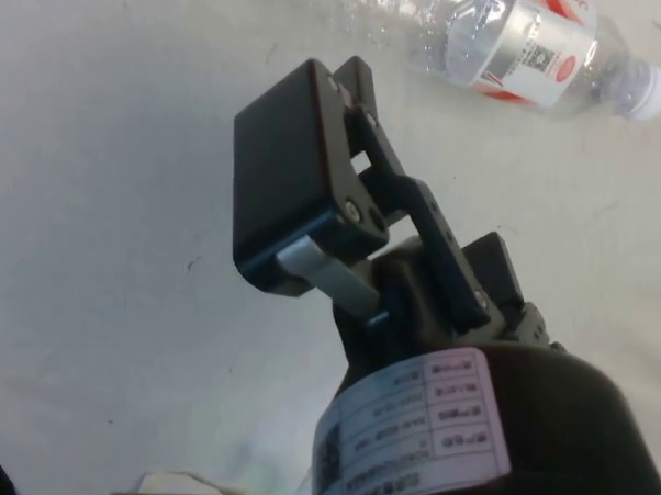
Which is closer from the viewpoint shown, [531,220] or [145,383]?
[531,220]

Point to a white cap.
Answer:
[650, 94]

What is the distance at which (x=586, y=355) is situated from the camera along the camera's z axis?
1.926ft

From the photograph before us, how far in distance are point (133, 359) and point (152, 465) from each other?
160 mm

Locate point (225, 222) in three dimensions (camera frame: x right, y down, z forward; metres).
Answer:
(-0.074, -0.018, 0.474)

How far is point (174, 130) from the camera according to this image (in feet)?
1.394

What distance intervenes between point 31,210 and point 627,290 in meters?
0.453

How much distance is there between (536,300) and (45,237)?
0.376 m

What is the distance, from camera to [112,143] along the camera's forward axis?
16.89 inches

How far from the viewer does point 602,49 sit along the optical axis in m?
0.347

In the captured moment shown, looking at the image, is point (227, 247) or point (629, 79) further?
point (227, 247)

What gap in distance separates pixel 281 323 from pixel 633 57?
31.6cm

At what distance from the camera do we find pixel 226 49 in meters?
0.393

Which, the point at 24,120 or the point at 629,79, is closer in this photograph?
the point at 629,79

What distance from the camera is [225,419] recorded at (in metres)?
0.622

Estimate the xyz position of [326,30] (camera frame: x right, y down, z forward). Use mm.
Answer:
(-2, -125, 388)

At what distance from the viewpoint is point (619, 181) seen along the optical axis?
1.538ft

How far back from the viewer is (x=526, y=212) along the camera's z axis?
483 millimetres
